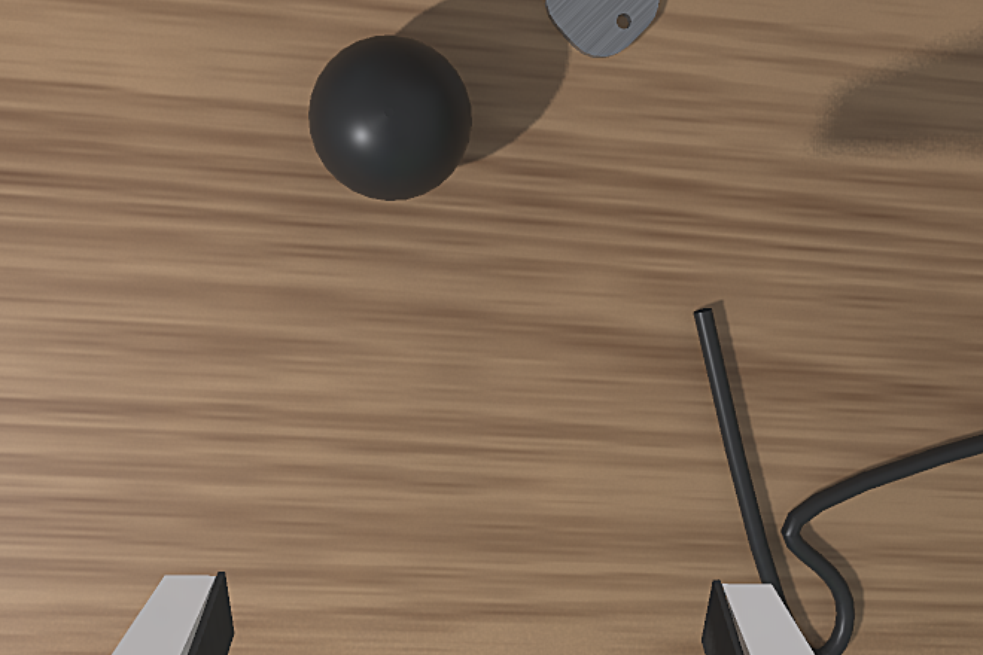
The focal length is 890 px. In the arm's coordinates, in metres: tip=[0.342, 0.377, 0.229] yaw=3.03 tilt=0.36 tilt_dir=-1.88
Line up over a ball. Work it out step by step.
Ball: at (390, 118)
Spot straight below the gripper: (439, 390)
Offset right in the image ≈ -0.013 m
Offset up in the image ≈ 0.071 m
Image right, in the arm's axes = (cos(yaw), sin(yaw)) = (cos(3.03), sin(3.03)) = (-0.994, 0.111)
Image up, in the arm's axes = (-sin(yaw), cos(yaw)) = (-0.111, -0.994)
Move = offset right × image right + offset up × image up = -0.013 × (-0.994, 0.111) + 0.071 × (-0.111, -0.994) = (0.005, -0.072) m
New position = tip + move = (0.342, 0.377) + (0.005, -0.072) = (0.347, 0.305) m
Length of the move = √(0.005² + (-0.072)²) = 0.072 m
Lined up before moving (within 0.02 m)? 0.072 ≥ 0.02, so no
